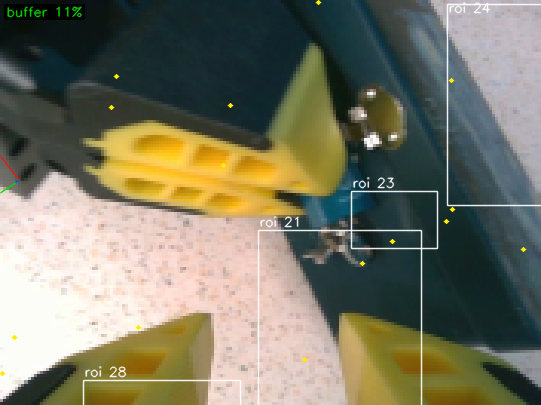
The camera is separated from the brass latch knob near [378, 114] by 0.101 m.
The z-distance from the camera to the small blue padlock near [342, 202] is 0.102 m.
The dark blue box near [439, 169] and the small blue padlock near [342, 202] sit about 0.029 m from each other.
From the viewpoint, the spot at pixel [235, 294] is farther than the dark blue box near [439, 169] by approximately 0.118 m.
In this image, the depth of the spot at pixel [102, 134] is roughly 0.067 m.
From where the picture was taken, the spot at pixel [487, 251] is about 0.089 m away.
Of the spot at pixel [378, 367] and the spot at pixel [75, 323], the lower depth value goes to the spot at pixel [378, 367].
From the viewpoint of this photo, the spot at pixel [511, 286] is 0.088 m away.
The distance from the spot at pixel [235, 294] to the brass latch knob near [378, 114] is 0.148 m.
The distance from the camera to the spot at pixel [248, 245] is 0.216 m.
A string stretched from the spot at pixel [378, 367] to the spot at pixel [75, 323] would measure 0.192 m.
